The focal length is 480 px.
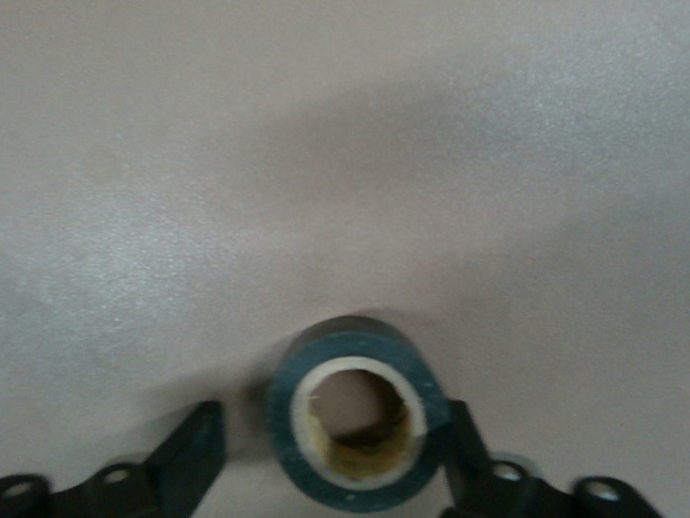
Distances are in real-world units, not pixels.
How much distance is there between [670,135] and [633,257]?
0.124ft

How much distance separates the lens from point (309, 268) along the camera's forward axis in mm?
139

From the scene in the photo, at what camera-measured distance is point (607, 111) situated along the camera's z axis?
137 millimetres

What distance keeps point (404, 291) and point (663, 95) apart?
0.318 feet

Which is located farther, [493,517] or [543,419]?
[543,419]

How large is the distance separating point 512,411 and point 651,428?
4.5 cm

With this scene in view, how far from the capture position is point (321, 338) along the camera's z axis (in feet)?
0.41

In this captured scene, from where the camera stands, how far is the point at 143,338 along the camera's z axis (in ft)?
0.46

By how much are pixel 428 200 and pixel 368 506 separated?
3.37 inches

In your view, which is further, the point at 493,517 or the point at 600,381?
the point at 600,381

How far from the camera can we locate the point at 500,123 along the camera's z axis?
13.6 centimetres

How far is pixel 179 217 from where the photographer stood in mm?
137

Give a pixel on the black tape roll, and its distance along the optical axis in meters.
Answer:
[295,432], 0.125 meters

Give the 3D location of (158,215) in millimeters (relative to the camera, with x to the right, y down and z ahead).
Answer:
(-52, -12, 137)

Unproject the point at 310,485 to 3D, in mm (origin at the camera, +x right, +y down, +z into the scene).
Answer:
(-9, 60, 127)

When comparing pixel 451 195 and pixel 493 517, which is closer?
pixel 493 517

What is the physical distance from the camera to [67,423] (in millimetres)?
142

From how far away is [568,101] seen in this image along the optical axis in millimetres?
136
